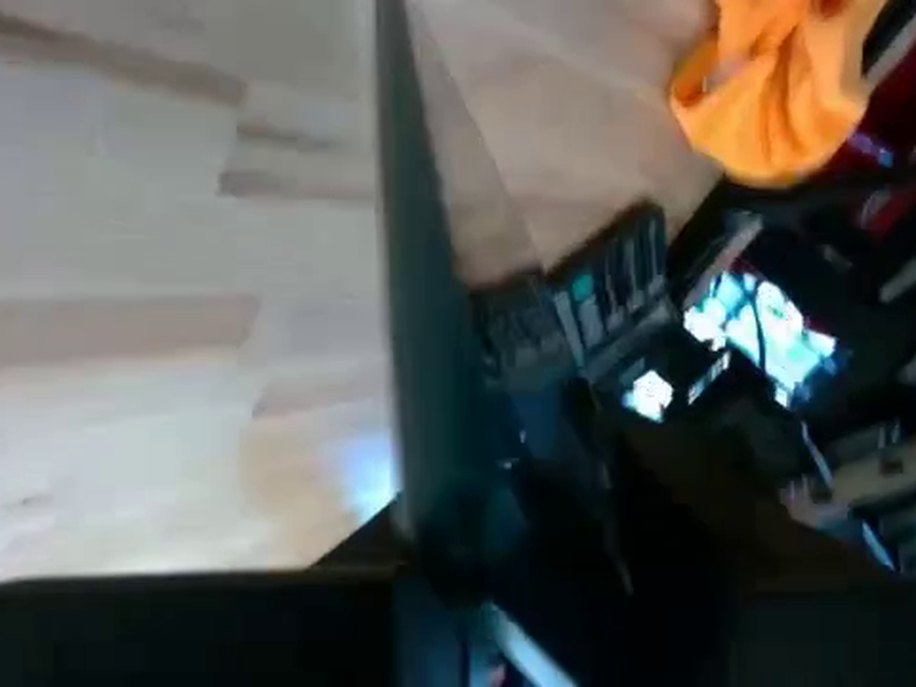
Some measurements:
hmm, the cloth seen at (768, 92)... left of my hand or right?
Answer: The answer is right.
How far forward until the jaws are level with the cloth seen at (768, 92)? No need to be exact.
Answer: Looks like 27 cm.
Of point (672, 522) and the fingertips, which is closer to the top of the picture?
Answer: The fingertips are nearer the top of the picture than point (672, 522).
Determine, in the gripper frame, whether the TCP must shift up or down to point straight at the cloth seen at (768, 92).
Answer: It's up.
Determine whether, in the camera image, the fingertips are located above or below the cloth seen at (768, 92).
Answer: The fingertips appear below the cloth seen at (768, 92) in the camera image.
